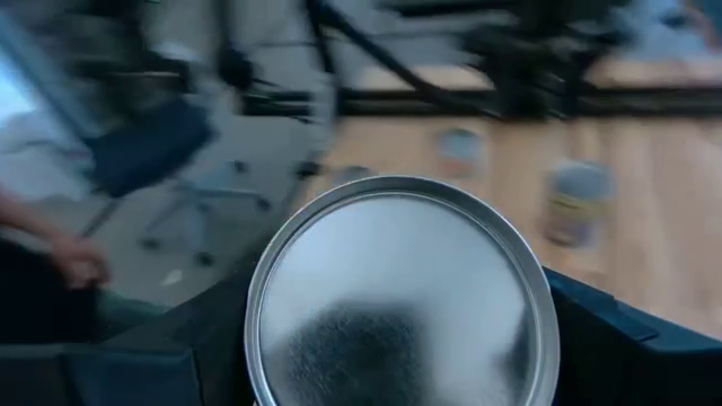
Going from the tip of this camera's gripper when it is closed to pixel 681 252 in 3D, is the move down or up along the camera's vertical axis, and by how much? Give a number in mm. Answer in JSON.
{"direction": "down", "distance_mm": 39}

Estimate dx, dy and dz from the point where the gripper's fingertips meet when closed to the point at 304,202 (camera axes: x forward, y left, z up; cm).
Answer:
(55.2, 10.7, 2.5)

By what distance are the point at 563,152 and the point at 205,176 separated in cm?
192.7

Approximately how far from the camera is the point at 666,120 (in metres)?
0.598

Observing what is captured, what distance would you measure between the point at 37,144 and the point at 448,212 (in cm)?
296.5

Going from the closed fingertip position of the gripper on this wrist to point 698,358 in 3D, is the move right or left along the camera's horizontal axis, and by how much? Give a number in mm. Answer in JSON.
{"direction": "right", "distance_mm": 37}

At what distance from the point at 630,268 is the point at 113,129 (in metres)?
1.943

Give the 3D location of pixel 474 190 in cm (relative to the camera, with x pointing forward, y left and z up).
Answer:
(59.3, -18.8, 2.6)

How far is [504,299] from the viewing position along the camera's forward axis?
78mm

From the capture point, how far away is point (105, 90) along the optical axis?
5.262ft

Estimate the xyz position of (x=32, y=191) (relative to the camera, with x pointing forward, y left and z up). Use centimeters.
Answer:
(223.3, 200.1, 9.1)

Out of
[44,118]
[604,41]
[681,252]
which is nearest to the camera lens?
[604,41]

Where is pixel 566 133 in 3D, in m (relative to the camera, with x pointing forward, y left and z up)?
(0.626, -0.359, 0.124)

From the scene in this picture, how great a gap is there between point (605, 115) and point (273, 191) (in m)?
1.605

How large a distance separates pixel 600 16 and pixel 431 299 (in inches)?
16.70

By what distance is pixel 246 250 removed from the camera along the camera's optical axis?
68.73 inches

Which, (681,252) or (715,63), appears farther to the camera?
(715,63)

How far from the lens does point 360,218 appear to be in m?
0.085

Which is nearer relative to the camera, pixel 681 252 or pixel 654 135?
pixel 681 252

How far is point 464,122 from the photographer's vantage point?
708mm

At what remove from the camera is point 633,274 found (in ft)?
1.473

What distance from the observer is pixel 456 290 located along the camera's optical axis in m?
0.079

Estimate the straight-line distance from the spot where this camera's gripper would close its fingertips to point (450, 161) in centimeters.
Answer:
50.7

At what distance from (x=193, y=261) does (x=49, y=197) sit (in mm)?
1296

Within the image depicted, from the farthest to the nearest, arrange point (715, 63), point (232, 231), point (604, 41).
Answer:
point (232, 231)
point (715, 63)
point (604, 41)

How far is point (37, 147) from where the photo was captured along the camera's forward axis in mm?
2243

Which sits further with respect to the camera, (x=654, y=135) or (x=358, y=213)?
(x=654, y=135)
